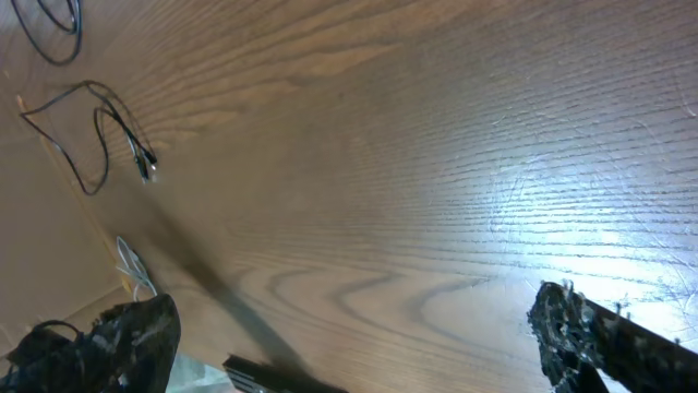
The camera is separated from point (153, 284) by 74 cm.
In this image, the depth of point (431, 26) is roughly 21 cm.
The distance from the camera to point (435, 287) is 30 cm.
Point (44, 50) lies at roughly 56 cm from the camera.
Point (44, 50) lies at a distance from point (75, 251) of about 44 cm.
